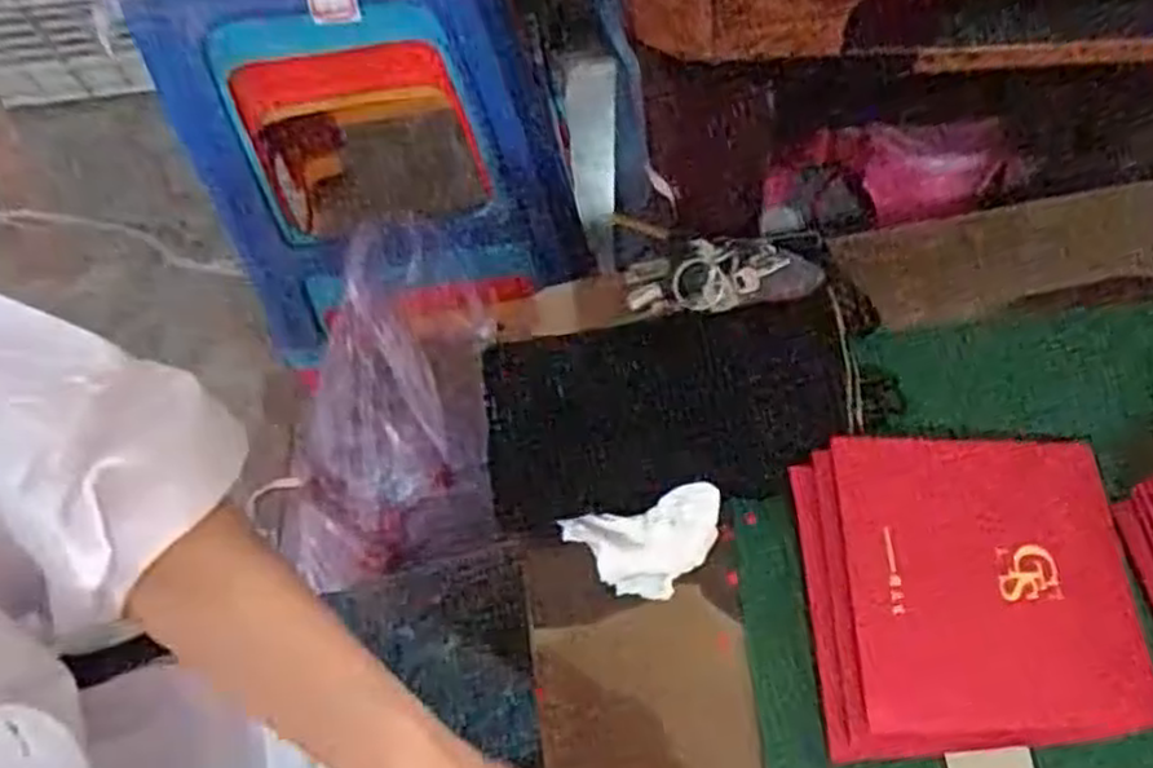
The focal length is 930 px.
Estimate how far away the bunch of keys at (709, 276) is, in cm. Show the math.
Endpoints: (630, 266), (789, 264)
Physical span ≈ 9.3 cm
Span in the image = √((789 - 630)² + (266 - 264)²) = 159 px
Depth = focal length × physical span / span in the image = 930 × 9.3 / 159 = 54.4 cm
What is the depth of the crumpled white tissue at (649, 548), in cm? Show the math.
Endpoints: (562, 540), (721, 494)
Physical span ≈ 8.3 cm
Span in the image = √((721 - 562)² + (540 - 494)²) = 166 px
Depth = focal length × physical span / span in the image = 930 × 8.3 / 166 = 46.5 cm
